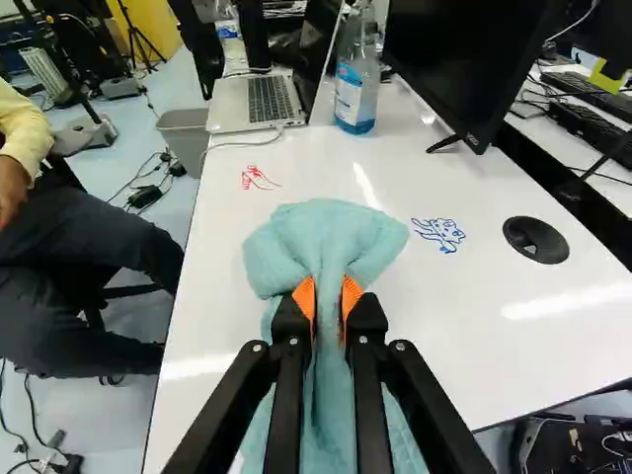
Calculate the distance from the green towel seen at [331, 232] to the spot at [258, 51]. Answer in centimeters. Number only.
Answer:
80.3
The round black disc seen at [534, 241] from the blue drawing seen at [438, 232], distance? Answer in centimeters. Number only.
Answer:
13.6
Compare the depth of the spot at [478, 258] and the red line drawing seen at [259, 181]; which is closer to the camera?
Answer:
spot at [478, 258]
The black monitor seen at [464, 58] is how far from the camera? Answer in centimeters. Number only.
Answer:
40.2
I need to know: is the blue drawing seen at [438, 232] over 20 cm from the camera?
Answer:
Yes.
Distance between the bottle seen at [356, 68] and the red line drawing seen at [259, 181] please
Answer in centimeters. Number only.
Answer:
27.7
